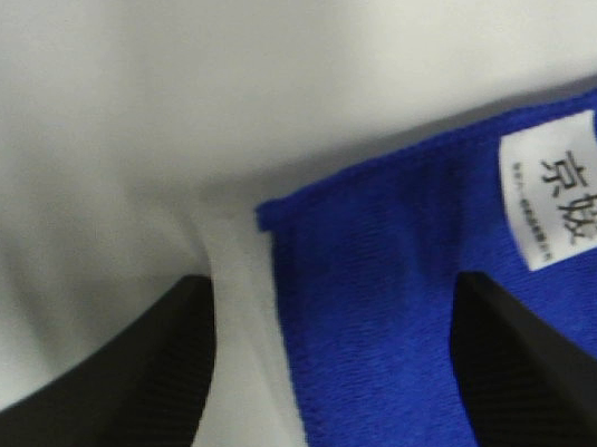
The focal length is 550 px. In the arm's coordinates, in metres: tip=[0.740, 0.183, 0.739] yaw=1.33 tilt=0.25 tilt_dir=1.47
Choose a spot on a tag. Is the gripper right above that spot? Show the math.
Tag: at (567, 200)
Where the gripper would land: (318, 290)
Gap right in the image ≈ 0.058 m
Gap up in the image ≈ 0.021 m
Image right, in the arm's axes = (cos(yaw), sin(yaw)) = (cos(1.33), sin(1.33)) = (0.238, 0.971)
Image up, in the arm's axes = (-sin(yaw), cos(yaw)) = (-0.971, 0.238)
Move = gap right * image right + gap up * image up = 0.058 * (0.238, 0.971) + 0.021 * (-0.971, 0.238) = (-0.007, 0.061) m
Target = tip + move = (0.740, 0.183) + (-0.007, 0.061) = (0.733, 0.244) m
Length of the move = sqrt((-0.007)^2 + 0.061^2) = 0.061 m
Lined up (within 0.02 m)? 0.061 >= 0.02, so no
